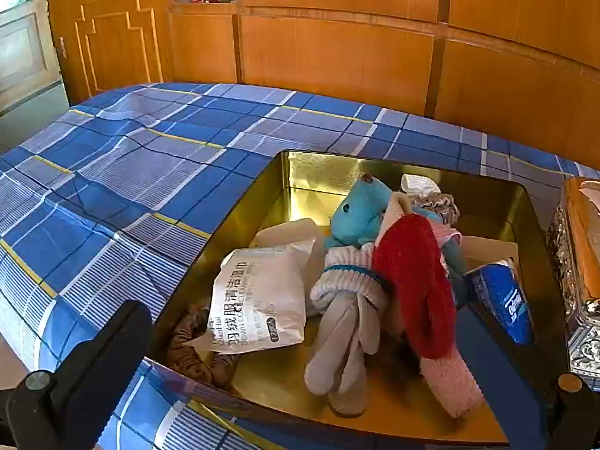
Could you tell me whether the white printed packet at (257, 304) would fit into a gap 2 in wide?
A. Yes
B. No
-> B. No
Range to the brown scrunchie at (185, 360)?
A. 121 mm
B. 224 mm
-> B. 224 mm
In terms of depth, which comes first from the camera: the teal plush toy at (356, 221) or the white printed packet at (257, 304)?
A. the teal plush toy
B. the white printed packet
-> B. the white printed packet
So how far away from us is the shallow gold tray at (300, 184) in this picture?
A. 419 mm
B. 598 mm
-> A. 419 mm
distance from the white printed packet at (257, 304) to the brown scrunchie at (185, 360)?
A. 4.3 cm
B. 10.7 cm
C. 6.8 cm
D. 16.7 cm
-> C. 6.8 cm
